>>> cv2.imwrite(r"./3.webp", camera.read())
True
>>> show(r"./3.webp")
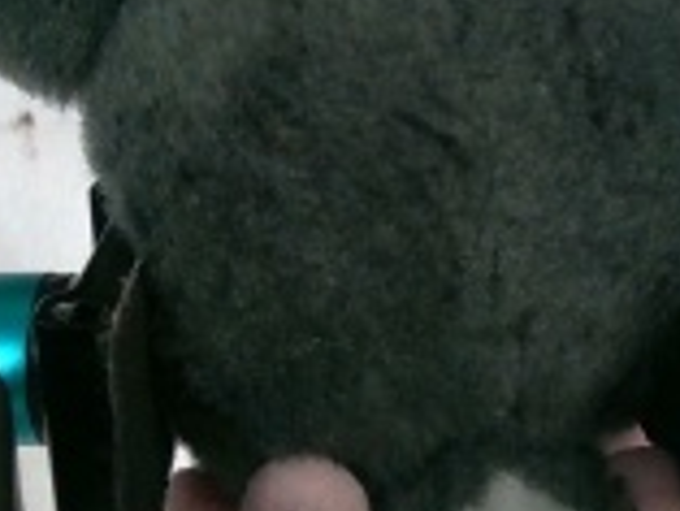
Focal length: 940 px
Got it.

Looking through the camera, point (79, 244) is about 252 millimetres away.
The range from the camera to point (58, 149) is 256 millimetres.
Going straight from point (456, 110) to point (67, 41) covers 30 millimetres.
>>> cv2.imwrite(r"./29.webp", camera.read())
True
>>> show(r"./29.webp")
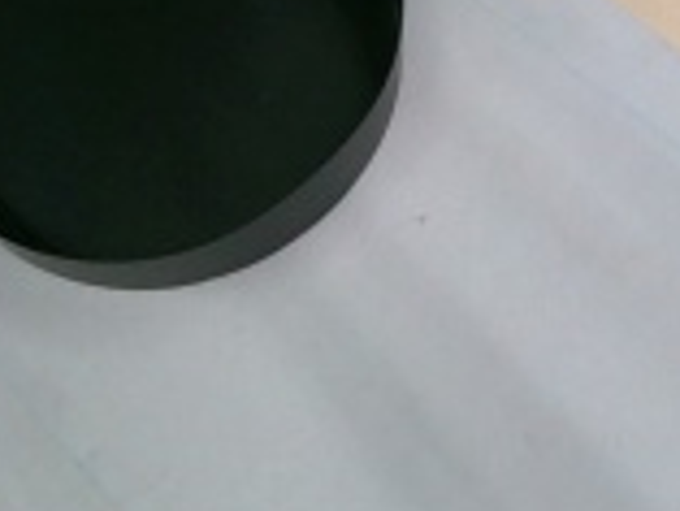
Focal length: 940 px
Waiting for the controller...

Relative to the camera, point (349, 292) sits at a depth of 266 millimetres.
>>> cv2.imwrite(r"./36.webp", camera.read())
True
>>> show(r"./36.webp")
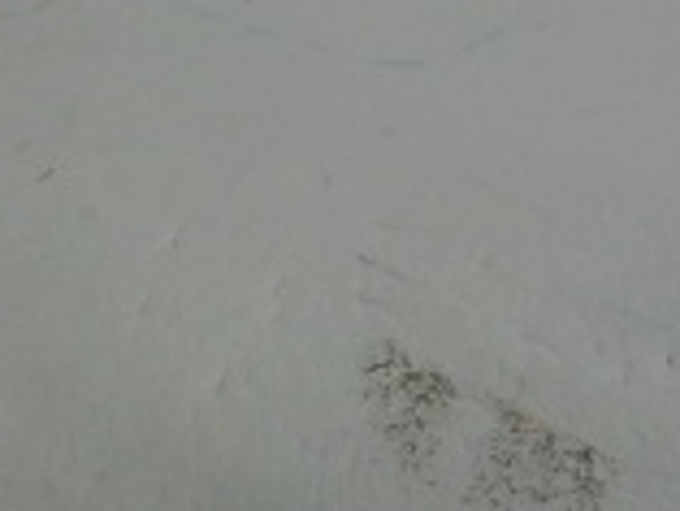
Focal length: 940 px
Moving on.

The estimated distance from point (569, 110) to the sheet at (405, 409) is 97 millimetres.
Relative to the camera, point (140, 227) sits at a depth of 219 millimetres.
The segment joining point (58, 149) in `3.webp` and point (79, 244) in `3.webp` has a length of 28 millimetres.
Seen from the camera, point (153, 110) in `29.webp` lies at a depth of 286 millimetres.
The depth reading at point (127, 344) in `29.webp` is 266 millimetres.
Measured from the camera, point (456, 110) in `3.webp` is 60 millimetres away.
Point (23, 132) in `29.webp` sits 288 millimetres from the camera.
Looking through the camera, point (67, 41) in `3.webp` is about 69 millimetres away.
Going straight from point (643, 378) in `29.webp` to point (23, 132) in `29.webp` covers 195 millimetres.
